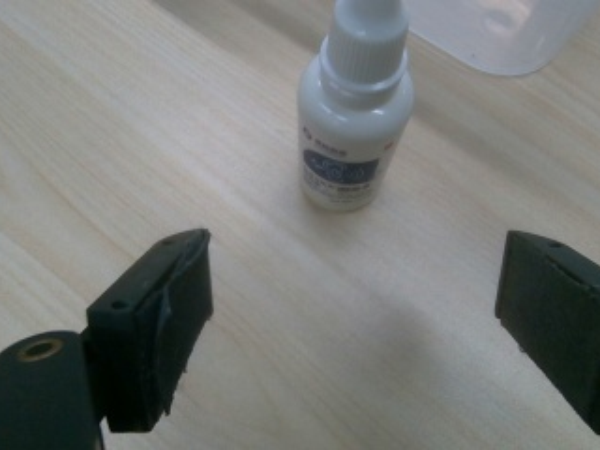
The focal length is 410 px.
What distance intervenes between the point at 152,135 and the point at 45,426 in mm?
127

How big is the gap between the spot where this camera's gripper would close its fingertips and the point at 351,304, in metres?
0.033

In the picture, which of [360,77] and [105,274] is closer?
[360,77]

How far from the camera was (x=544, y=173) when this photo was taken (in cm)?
15.2

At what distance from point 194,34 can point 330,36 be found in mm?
108

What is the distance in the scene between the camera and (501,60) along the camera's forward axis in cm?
16.8

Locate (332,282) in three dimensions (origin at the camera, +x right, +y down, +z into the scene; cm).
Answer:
(1.1, 2.0, 14.0)

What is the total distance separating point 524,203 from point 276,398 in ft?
0.368

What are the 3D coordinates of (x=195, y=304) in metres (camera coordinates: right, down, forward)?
(-0.022, 0.017, 0.086)

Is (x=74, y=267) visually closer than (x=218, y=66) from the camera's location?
Yes

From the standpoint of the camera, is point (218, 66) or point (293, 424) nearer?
point (293, 424)

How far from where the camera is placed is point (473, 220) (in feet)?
0.481

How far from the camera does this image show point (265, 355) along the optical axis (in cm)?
13.3

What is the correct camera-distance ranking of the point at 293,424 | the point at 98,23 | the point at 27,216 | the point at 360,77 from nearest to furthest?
the point at 360,77 < the point at 293,424 < the point at 27,216 < the point at 98,23

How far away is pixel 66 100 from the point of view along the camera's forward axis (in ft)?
0.536

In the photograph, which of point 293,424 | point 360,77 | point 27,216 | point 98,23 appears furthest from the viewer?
point 98,23

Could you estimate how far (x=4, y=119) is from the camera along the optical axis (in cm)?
16.1

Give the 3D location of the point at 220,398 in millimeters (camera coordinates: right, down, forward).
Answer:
(-25, 55, 129)

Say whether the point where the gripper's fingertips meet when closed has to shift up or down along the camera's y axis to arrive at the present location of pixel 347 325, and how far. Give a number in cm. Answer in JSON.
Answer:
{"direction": "down", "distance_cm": 2.7}

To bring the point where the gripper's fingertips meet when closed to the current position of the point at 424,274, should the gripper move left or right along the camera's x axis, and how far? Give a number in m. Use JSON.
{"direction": "right", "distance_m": 0.030}

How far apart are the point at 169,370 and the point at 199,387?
63 mm

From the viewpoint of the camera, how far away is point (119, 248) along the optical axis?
144mm

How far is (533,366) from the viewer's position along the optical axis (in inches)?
5.14

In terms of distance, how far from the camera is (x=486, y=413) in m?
0.126

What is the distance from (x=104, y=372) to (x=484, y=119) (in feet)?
0.512

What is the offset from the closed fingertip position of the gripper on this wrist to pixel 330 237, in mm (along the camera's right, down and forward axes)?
(-2, -2, 33)

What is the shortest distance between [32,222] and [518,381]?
0.175 m
